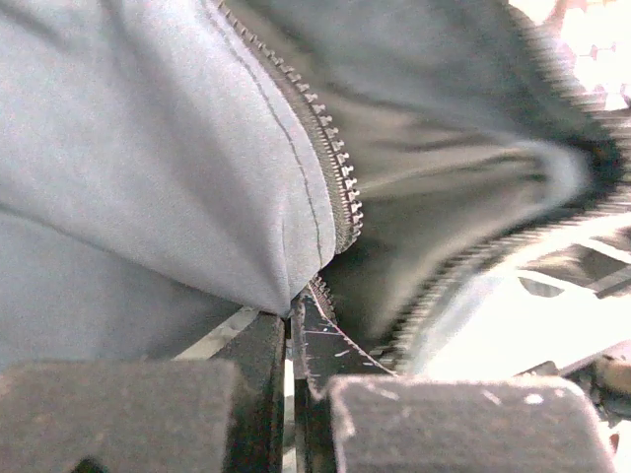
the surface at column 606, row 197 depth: 15.0cm
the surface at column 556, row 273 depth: 18.6cm
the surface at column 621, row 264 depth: 18.2cm
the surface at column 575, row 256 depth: 18.7cm
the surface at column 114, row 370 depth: 3.5cm
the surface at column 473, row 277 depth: 15.1cm
